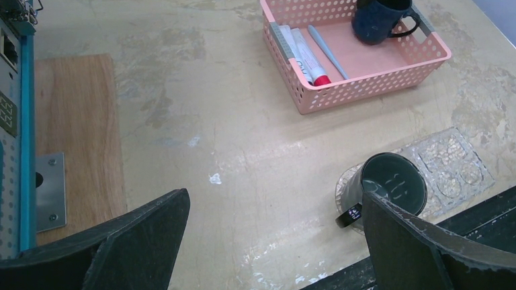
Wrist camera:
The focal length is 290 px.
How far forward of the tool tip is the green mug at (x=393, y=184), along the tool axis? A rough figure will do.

~16 centimetres

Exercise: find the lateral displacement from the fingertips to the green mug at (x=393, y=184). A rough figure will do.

16 centimetres to the right

